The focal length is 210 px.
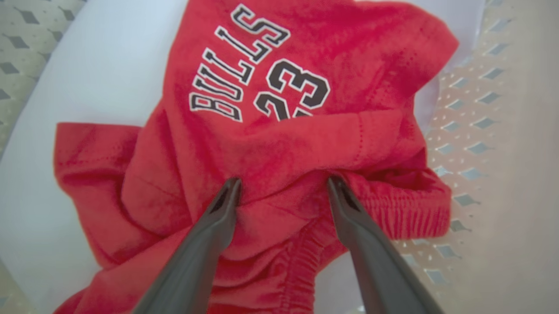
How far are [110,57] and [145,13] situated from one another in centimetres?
3.0

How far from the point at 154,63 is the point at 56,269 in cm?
11.6

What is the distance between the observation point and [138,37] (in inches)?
4.36

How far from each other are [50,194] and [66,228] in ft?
0.06

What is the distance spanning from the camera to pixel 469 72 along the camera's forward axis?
11.1 cm

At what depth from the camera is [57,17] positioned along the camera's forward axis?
0.09 meters

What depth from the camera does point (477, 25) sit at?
0.348 feet

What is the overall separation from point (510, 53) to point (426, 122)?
0.05 meters

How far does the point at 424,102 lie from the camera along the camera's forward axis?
0.13 m

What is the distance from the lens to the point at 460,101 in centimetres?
11.2

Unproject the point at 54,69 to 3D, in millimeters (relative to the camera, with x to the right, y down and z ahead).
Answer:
(-115, -51, 102)

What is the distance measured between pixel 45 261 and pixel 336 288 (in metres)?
0.16

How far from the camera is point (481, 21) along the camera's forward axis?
104 mm

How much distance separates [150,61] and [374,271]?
0.14m

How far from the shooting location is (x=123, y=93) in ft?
0.36

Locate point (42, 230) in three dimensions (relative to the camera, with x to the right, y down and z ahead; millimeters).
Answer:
(-117, 31, 98)

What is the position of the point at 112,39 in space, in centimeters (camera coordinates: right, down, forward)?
(-8.8, -6.8, 10.8)

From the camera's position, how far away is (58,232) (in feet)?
0.33
